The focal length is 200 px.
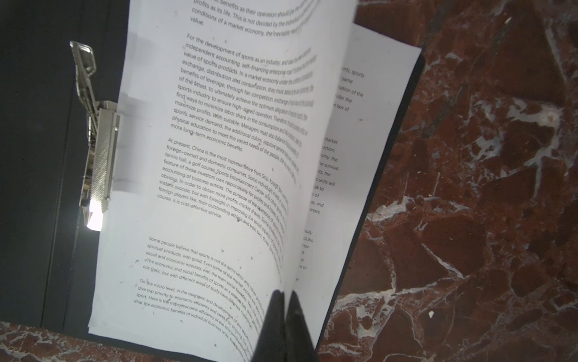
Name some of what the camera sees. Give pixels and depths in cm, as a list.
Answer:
- top sheet (219, 163): 16.5 cm

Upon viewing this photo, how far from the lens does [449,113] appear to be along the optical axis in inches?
7.04

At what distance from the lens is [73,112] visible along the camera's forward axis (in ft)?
0.50

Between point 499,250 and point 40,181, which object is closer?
point 40,181

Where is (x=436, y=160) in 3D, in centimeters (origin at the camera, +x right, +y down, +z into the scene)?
(12.9, -1.6, 18.5)

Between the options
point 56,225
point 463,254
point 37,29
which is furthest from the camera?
point 463,254

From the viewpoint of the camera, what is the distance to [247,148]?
164 mm

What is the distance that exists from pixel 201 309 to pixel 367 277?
15.7cm

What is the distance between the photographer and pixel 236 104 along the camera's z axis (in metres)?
0.16

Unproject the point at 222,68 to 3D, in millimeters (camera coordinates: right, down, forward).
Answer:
(-51, -79, 152)

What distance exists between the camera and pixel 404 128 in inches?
6.99

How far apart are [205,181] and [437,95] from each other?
203 mm

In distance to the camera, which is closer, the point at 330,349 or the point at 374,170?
the point at 374,170

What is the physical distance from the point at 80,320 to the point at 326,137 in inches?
10.53

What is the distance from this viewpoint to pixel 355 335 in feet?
0.68

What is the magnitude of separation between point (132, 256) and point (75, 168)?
80 mm

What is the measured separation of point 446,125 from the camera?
0.18 m

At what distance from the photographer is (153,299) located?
0.18m
